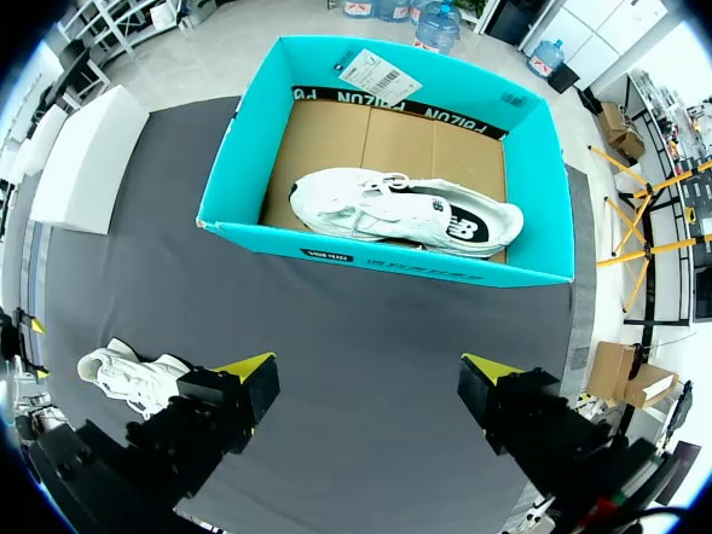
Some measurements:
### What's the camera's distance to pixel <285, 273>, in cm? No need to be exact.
Pixel <285, 273> sits about 35 centimetres away.

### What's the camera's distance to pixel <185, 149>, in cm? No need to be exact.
Pixel <185, 149> sits about 37 centimetres away.

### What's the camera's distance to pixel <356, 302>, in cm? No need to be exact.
Pixel <356, 302> sits about 35 centimetres away.

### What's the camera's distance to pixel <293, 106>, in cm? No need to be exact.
Pixel <293, 106> sits about 37 centimetres away.

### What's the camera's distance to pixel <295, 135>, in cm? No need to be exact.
Pixel <295, 135> sits about 37 centimetres away.

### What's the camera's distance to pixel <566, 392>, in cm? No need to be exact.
Pixel <566, 392> sits about 35 centimetres away.

